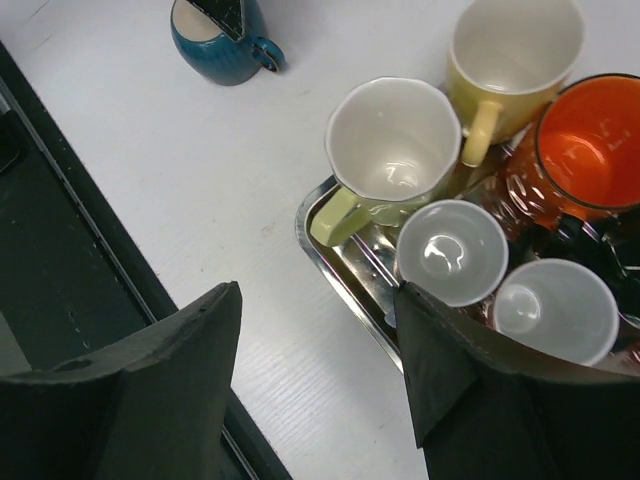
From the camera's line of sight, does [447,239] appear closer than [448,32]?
Yes

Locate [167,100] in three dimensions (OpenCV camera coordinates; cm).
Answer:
(-16.0, -15.1, 40.3)

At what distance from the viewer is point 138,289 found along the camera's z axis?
15.28 inches

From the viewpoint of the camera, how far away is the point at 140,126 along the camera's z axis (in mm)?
405

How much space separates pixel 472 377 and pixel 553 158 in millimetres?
315

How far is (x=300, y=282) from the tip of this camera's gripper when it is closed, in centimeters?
20.4

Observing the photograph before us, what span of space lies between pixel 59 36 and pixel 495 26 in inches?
18.20

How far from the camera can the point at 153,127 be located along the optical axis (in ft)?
1.319

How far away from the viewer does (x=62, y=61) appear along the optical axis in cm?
43.6

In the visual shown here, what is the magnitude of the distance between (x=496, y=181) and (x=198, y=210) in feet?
0.901

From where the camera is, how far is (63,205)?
0.415 m

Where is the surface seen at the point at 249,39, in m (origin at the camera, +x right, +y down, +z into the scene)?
(-0.064, -0.182, 0.344)

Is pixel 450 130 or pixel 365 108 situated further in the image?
pixel 365 108

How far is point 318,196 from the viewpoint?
0.355 metres

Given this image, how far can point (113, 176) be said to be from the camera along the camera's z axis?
1.323 feet

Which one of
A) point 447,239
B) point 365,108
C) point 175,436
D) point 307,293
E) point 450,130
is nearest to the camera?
point 175,436

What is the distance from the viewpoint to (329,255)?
348 millimetres

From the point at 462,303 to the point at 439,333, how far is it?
6.29 inches

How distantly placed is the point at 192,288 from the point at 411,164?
23.1 centimetres

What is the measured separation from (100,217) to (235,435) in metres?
0.261

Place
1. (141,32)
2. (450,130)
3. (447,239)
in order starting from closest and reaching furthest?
(450,130) < (447,239) < (141,32)

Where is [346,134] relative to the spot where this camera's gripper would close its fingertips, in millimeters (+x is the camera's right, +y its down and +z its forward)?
(18, -91, 108)

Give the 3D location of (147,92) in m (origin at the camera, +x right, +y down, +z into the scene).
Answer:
(-0.184, -0.162, 0.409)

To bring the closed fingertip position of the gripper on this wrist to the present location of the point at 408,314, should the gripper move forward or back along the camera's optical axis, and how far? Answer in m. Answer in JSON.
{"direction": "back", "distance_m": 0.021}

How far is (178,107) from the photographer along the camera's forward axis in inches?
15.73

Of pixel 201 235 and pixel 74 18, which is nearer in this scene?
pixel 201 235

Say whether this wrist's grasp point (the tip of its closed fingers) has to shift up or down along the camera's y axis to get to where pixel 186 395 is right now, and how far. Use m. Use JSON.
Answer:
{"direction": "down", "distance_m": 0.018}
